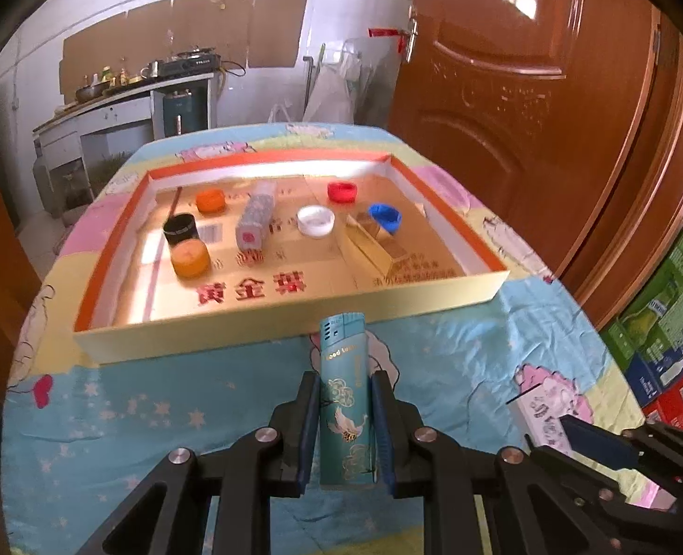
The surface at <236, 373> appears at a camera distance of 14cm.
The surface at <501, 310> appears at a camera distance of 21cm.
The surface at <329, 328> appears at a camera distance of 14cm.
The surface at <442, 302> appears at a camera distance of 19cm.
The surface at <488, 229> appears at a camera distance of 31cm.
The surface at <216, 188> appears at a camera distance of 28cm.
